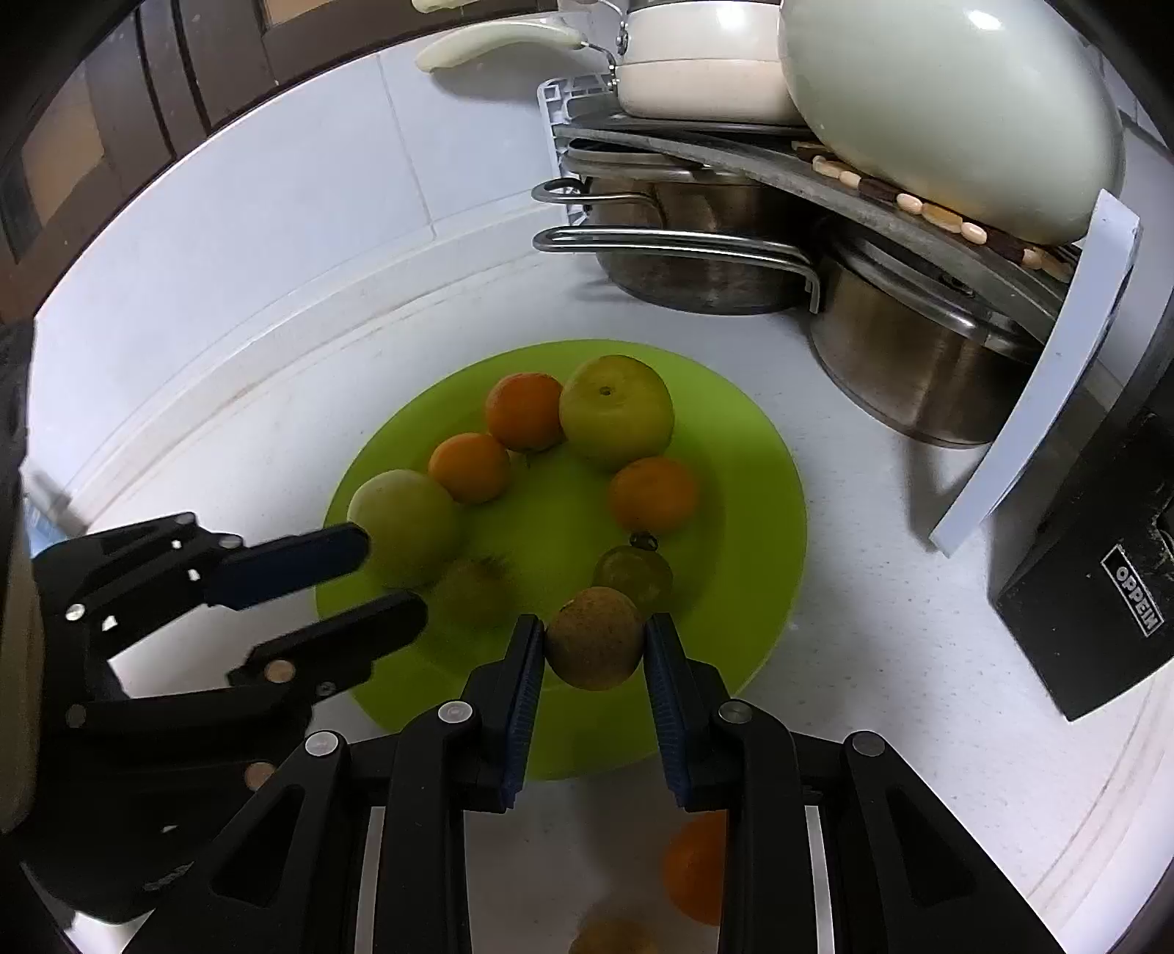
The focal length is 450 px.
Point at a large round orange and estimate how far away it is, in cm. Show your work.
Location: (523, 402)
Endpoints: (522, 451), (523, 373)
Apparent span = sqrt((523 - 522)**2 + (451 - 373)**2) = 78 px
True span ~ 3.6 cm
Depth = focal length * true span / apparent span = 450 * 3.6 / 78 = 20.8 cm
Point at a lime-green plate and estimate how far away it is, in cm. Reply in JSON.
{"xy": [735, 561], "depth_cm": 16.5}
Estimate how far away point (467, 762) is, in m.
0.069
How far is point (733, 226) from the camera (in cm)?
22.2
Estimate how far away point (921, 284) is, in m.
0.141
